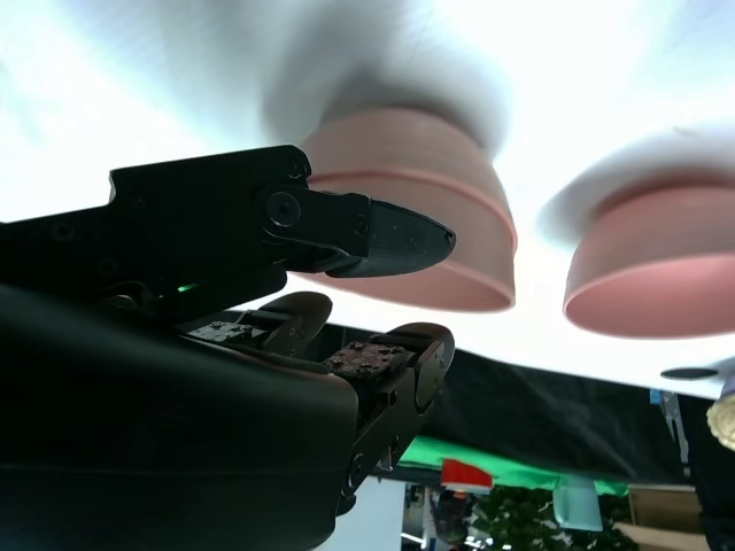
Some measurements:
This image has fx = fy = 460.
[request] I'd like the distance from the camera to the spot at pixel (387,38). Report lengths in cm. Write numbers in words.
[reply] twenty centimetres
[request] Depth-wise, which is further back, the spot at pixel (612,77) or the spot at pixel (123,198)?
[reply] the spot at pixel (612,77)
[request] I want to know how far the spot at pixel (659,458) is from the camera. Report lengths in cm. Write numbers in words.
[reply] eighty centimetres
